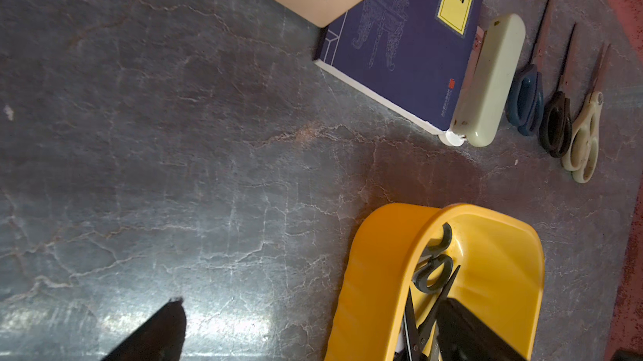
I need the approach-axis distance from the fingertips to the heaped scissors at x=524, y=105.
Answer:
about 226 millimetres
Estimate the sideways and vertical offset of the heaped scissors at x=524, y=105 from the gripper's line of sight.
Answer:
right by 239 millimetres / up by 12 millimetres
